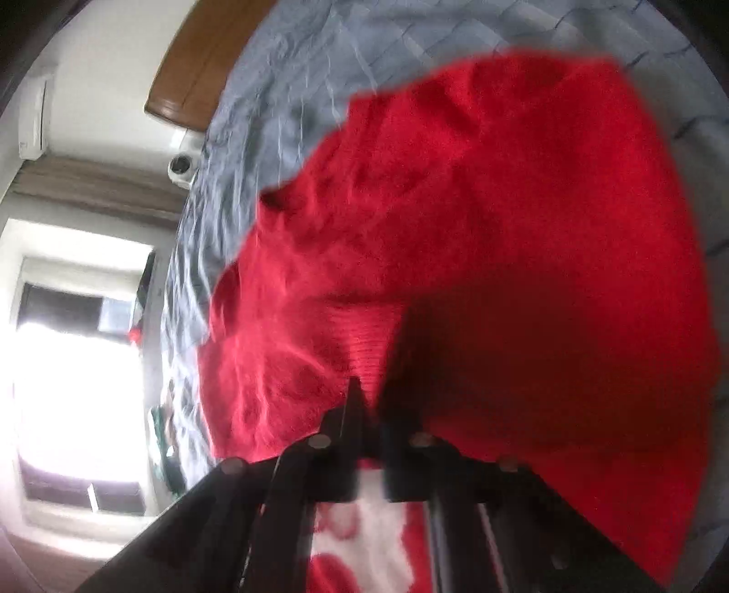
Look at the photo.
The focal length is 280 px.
**Question:** Depth comparison between the spot at pixel (321, 137) and the sweater at (501, 205): which is farther?
**Answer:** The spot at pixel (321, 137).

**Question:** Work out how much farther the spot at pixel (273, 395) lies from the camera than the spot at pixel (529, 127) does.
**Answer:** 8.7 cm.

**Question:** For my depth test, please say which of the spot at pixel (592, 401) and the spot at pixel (300, 166) is the farther object.
**Answer:** The spot at pixel (300, 166).

**Question:** Depth of the spot at pixel (456, 317) from the viewer?
**Answer:** 10.3 cm.

**Question:** Camera-to-spot at pixel (417, 382) range?
**Answer:** 11.1 cm.

